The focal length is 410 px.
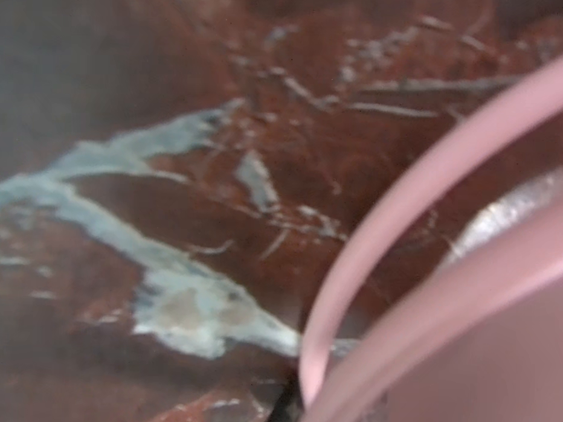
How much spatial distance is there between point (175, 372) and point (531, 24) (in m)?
0.092

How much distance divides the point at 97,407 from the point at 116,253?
0.042 meters

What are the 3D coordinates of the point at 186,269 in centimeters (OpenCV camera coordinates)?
(-1.6, 0.9, 7.9)

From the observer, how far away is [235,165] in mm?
66

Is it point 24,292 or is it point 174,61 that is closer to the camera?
point 174,61

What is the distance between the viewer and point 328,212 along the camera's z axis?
71 mm

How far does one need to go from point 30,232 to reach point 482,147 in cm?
7.3

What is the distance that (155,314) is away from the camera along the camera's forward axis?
0.280 feet

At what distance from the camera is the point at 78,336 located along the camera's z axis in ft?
0.289

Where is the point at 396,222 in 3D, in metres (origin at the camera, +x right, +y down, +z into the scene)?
(0.021, 0.002, 0.070)

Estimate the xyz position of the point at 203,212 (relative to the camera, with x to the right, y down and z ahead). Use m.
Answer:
(-0.012, 0.000, 0.071)

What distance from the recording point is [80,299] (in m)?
0.082

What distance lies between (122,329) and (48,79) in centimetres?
4.7

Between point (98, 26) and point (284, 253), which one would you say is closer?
point (98, 26)

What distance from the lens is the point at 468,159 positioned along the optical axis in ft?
0.207

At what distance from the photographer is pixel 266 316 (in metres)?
0.086

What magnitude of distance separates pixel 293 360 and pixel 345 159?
0.162 ft

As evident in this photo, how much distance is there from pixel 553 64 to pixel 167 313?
79mm

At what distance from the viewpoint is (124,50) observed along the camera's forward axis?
56 mm

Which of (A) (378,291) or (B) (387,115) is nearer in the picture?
(B) (387,115)

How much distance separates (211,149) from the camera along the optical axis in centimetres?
6.4
